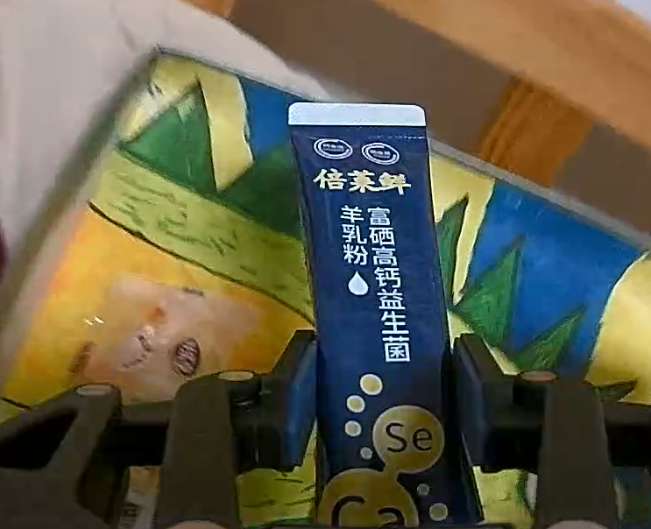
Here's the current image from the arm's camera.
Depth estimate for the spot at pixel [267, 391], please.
4.3 inches
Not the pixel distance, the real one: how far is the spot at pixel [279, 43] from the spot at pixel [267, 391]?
9.2 inches
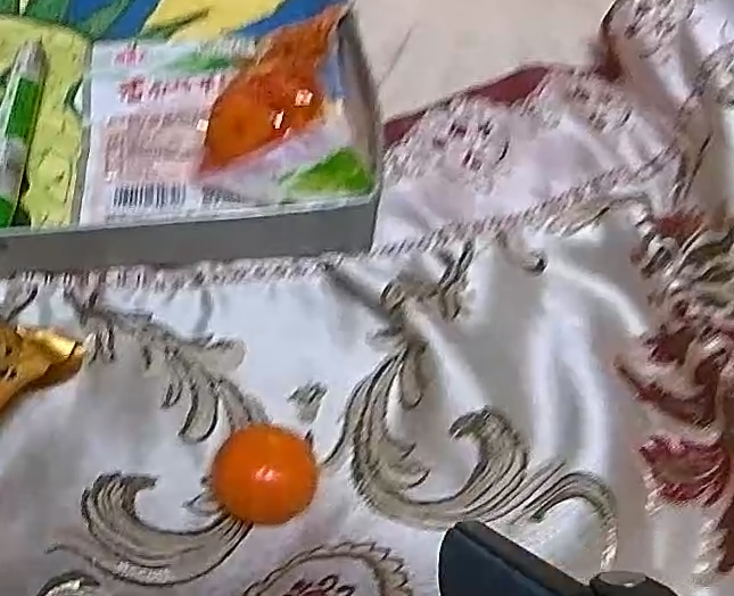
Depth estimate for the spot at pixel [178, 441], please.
11.1 inches
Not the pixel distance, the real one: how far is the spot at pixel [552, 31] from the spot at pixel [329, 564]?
12.2 inches
